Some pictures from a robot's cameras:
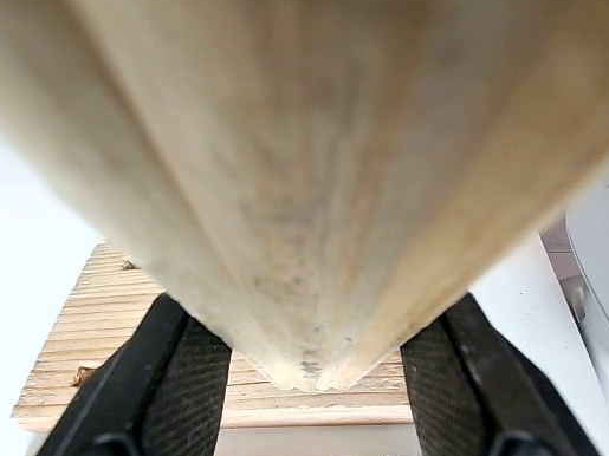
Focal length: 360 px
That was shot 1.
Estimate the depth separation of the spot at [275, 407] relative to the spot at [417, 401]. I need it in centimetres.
~10.9 centimetres
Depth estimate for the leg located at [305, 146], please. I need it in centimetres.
~3.6 centimetres
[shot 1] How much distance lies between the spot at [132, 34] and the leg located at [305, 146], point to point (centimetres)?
~1.7 centimetres
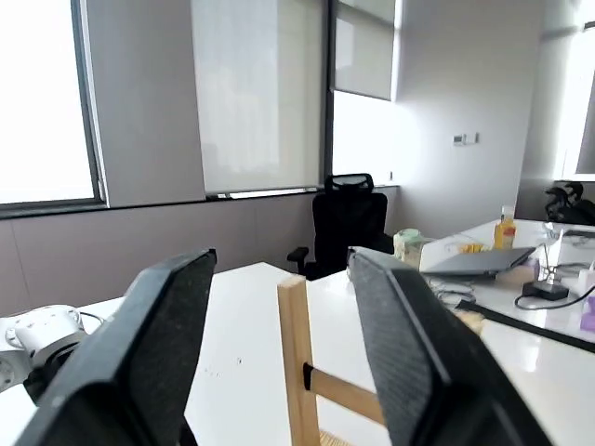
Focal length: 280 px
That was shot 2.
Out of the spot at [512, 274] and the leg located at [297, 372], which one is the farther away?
The spot at [512, 274]
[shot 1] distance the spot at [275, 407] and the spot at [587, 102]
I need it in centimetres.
~18.9 centimetres
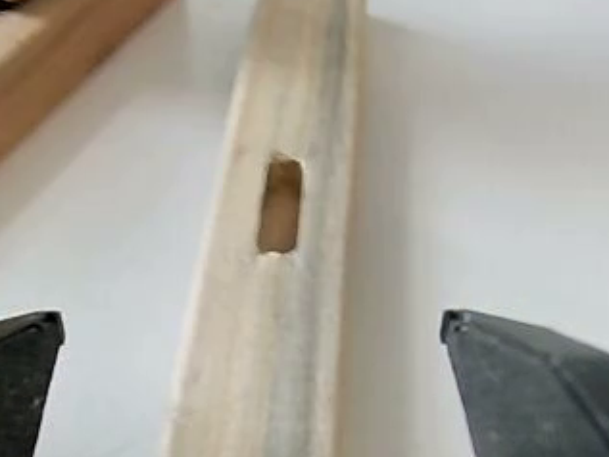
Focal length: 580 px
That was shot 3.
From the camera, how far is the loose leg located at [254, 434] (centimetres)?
~10.4 centimetres
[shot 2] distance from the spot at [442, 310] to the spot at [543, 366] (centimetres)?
~59.3 centimetres
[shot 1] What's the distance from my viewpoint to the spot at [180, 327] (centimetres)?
~6.5 centimetres
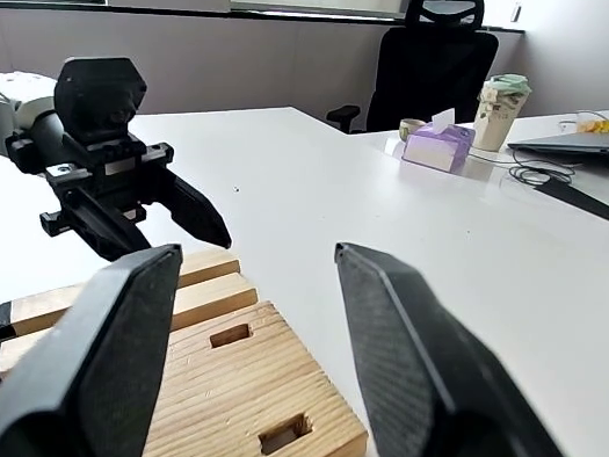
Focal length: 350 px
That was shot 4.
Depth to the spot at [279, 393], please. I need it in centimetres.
~22.8 centimetres
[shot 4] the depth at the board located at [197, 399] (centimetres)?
~21.7 centimetres
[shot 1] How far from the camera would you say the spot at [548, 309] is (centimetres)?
~24.4 centimetres
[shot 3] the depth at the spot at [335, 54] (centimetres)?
~17.4 centimetres
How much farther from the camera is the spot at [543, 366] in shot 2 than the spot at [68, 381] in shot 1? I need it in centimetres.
25.2 centimetres
